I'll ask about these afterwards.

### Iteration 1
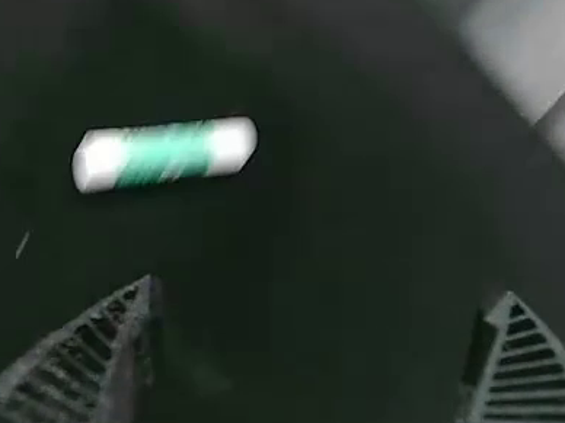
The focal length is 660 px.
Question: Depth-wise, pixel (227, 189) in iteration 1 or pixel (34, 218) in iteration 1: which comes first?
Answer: pixel (34, 218) in iteration 1

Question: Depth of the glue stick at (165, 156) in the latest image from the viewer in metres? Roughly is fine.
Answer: 0.29


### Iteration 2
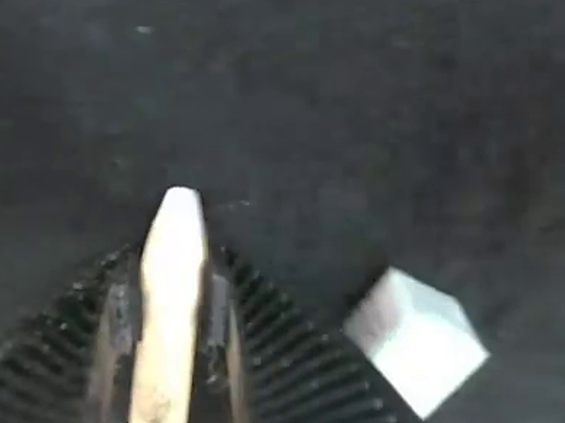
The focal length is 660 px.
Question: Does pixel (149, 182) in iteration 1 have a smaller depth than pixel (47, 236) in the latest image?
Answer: no

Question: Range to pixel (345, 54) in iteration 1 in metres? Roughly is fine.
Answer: 0.37

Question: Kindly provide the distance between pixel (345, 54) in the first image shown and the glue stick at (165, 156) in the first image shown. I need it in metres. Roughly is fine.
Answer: 0.14

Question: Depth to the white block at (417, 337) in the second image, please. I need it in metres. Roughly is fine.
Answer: 0.12

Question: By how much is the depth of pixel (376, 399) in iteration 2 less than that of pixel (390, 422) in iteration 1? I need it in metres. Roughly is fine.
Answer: 0.20

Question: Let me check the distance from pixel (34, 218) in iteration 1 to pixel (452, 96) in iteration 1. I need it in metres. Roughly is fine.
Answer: 0.26

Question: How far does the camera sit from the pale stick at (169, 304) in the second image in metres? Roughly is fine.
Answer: 0.12

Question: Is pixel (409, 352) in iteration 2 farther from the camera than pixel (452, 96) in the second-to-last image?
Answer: no

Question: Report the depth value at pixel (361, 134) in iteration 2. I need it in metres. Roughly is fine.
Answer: 0.11

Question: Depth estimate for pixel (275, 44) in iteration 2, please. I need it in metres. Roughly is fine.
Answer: 0.10

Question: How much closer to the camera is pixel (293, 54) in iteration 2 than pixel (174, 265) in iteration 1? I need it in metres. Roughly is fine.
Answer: 0.17

